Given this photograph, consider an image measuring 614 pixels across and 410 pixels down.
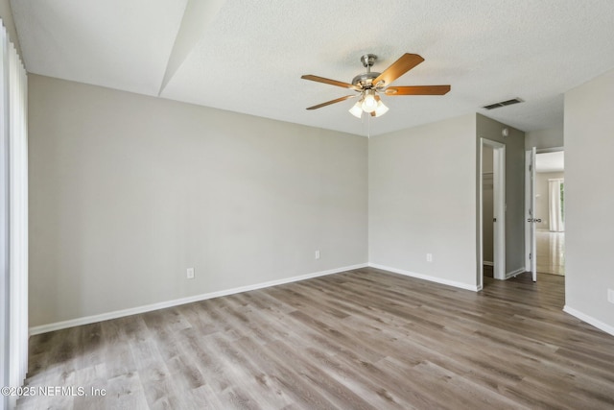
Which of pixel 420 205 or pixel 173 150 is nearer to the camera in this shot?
pixel 173 150

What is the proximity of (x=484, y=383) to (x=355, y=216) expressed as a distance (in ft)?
11.6

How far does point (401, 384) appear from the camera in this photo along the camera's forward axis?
1981mm

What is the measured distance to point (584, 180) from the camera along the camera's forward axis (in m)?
3.00

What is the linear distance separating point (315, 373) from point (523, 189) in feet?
16.2

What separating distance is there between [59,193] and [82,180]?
23cm

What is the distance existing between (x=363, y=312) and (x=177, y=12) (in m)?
3.25

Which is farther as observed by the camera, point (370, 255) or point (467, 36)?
point (370, 255)

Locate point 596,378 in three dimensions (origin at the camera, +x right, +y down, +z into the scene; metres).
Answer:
(2.00, 1.20, 2.02)

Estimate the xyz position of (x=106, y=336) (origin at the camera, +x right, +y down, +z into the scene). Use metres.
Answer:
(-1.87, 1.22, 2.71)

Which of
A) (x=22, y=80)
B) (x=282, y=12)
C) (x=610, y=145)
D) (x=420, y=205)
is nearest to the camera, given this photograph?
(x=282, y=12)

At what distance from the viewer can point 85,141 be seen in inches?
118

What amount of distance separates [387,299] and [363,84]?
2.62 metres

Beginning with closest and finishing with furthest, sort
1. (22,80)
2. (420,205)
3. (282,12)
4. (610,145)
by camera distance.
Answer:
(282,12)
(22,80)
(610,145)
(420,205)

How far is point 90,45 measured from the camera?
2396 millimetres

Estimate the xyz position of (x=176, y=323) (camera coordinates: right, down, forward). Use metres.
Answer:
(-1.35, 1.21, 3.00)

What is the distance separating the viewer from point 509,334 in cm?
270

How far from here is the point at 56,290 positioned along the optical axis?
112 inches

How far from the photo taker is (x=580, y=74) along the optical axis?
2.77 meters

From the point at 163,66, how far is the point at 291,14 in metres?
1.51

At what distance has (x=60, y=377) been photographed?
2086 millimetres

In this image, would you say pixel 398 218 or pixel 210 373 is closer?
pixel 210 373

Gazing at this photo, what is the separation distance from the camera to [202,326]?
9.54 feet
